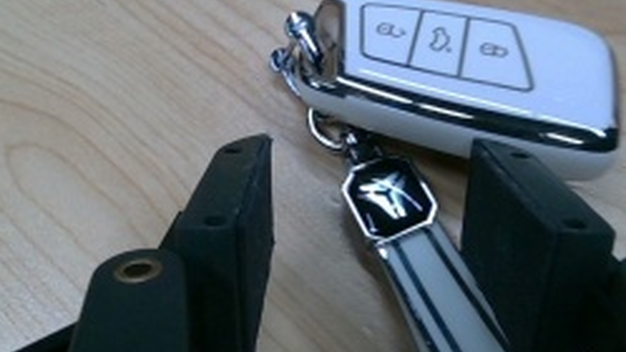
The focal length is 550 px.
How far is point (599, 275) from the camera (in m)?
0.073
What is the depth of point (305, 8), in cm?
14.7
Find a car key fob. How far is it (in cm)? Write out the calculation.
Position in the image: (436, 71)
Endpoints: (289, 38), (618, 112)
Size in the image = √((618 - 289)² + (112 - 38)²) = 337 px
Real size ≈ 6.7 cm
Depth = focal length × real size / size in the image = 550 × 6.7 / 337 = 10.9 cm
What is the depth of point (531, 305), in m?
0.077
